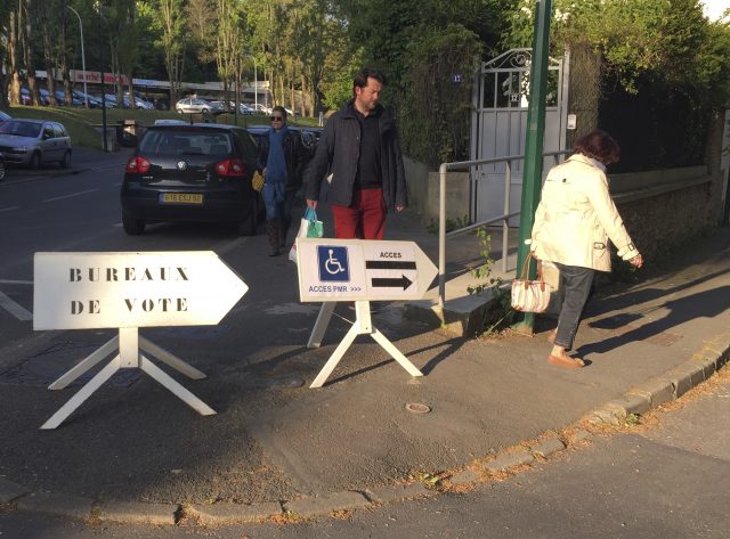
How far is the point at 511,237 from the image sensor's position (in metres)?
10.6

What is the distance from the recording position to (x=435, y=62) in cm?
1156

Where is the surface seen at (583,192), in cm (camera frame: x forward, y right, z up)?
(531, 158, 56)

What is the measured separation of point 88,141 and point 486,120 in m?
32.0

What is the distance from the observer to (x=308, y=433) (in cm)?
427

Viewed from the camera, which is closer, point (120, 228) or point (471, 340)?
point (471, 340)

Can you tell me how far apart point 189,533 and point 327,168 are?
3.44 meters

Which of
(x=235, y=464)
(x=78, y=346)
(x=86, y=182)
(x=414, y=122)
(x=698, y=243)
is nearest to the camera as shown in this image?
(x=235, y=464)

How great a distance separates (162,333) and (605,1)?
8773 millimetres

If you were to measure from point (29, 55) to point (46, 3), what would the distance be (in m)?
3.51

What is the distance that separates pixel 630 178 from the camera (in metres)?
11.7

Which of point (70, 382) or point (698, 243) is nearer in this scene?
point (70, 382)

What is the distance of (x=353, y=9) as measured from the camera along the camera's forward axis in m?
16.4

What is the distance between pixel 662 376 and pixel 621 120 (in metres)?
7.08

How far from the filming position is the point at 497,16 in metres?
12.0

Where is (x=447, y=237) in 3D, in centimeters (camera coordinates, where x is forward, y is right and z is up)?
(640, 72, 28)

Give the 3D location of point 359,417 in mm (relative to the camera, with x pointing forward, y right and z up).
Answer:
(4531, -32, -913)

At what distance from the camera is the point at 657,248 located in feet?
40.0

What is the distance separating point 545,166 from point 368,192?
573 centimetres

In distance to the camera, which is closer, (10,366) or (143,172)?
(10,366)

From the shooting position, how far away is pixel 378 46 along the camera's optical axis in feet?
46.1

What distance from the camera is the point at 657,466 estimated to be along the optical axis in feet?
13.8

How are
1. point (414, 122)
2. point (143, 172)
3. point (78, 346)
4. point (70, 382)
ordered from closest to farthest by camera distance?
point (70, 382) < point (78, 346) < point (143, 172) < point (414, 122)
